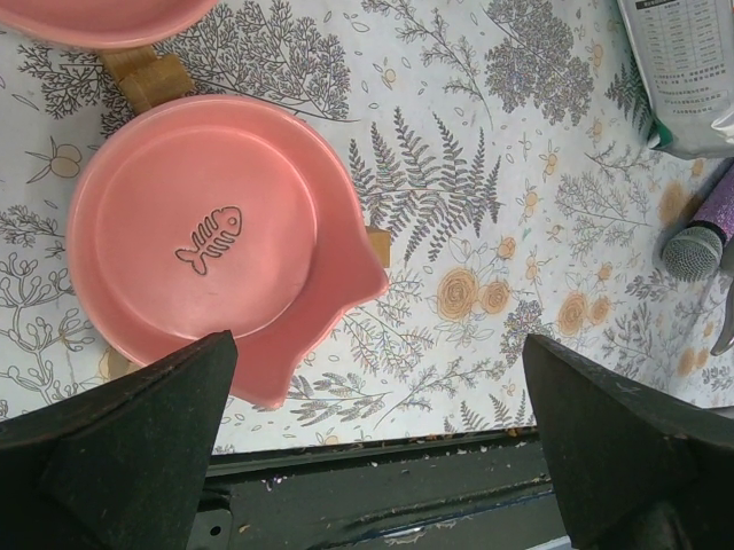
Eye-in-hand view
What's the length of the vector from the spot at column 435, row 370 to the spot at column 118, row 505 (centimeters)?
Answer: 30.3 cm or so.
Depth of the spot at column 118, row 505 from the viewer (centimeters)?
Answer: It's about 8.6 cm away.
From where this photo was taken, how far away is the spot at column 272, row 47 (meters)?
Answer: 0.261 m from the camera.
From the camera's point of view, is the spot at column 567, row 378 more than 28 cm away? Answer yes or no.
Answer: No
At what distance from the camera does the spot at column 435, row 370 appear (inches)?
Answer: Its depth is about 14.6 in.
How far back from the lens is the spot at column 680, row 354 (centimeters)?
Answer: 57.8 cm from the camera.
